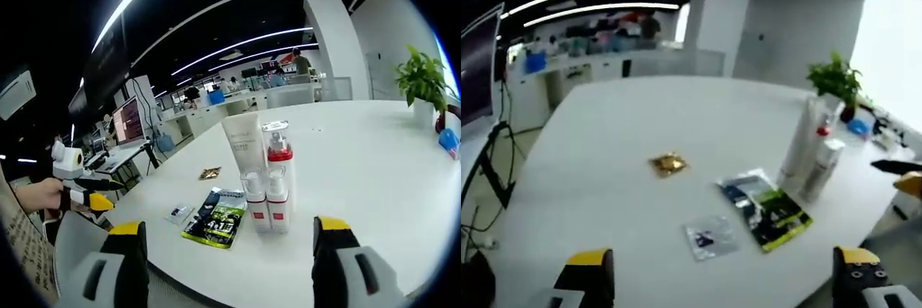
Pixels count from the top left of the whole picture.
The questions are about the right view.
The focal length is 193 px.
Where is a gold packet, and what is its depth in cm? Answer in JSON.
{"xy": [667, 164], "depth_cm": 36.7}
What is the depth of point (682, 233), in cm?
25.2
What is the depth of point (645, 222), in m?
0.253
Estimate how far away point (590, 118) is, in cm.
48.0
